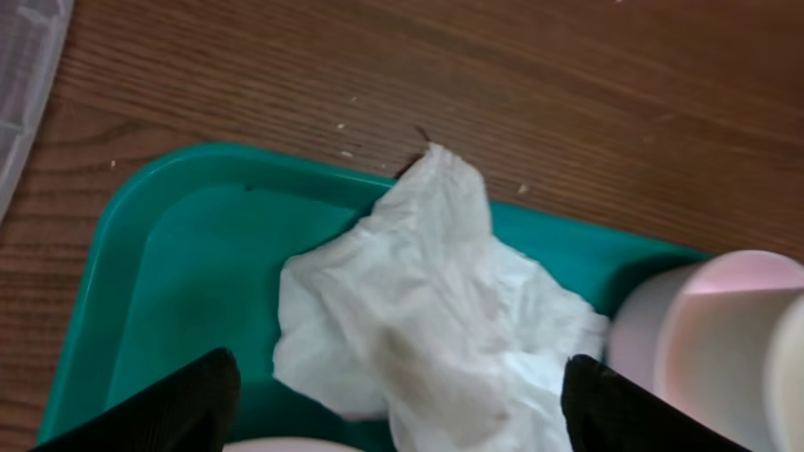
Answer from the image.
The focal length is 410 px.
1. For alignment with the napkin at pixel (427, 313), is a left correction of the hand required?
(A) Yes
(B) No
(B) No
2. The cup, left or right of the fingertips, and how much?
(A) right 125mm
(B) left 125mm
(A) right 125mm
3. Is the gap between the fingertips and the tray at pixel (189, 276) smaller than 90mm?
(A) No
(B) Yes
(A) No
4. Is the napkin beyond where the jaws end up after a 30mm advance along their pointing direction?
(A) No
(B) Yes
(B) Yes
